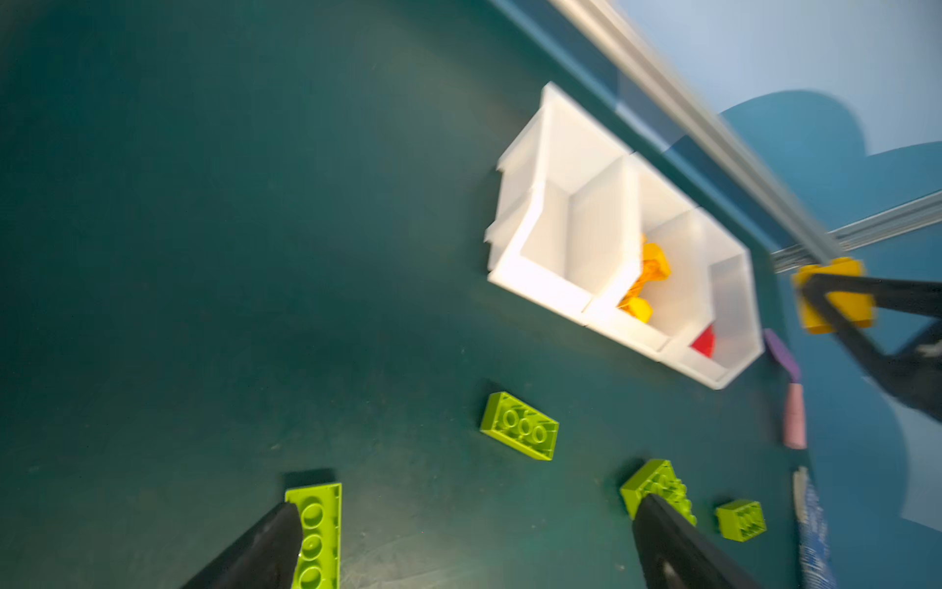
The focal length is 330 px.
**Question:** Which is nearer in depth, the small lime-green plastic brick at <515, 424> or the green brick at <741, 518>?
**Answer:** small lime-green plastic brick

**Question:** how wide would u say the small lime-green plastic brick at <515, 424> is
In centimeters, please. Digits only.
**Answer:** 3.7

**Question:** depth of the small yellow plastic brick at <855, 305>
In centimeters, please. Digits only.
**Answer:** 21.0

